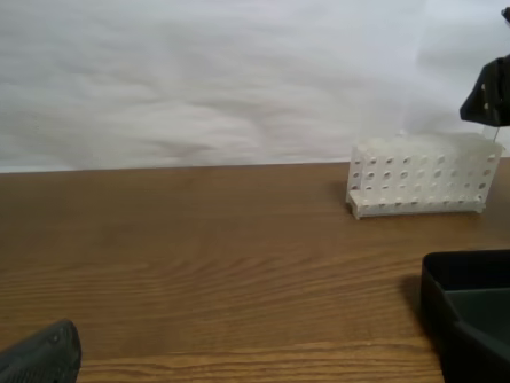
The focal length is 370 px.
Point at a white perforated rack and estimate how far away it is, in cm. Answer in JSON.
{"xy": [422, 173], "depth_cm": 46.3}
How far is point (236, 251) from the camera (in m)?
0.423
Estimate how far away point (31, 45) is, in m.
0.528
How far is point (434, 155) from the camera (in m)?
0.451
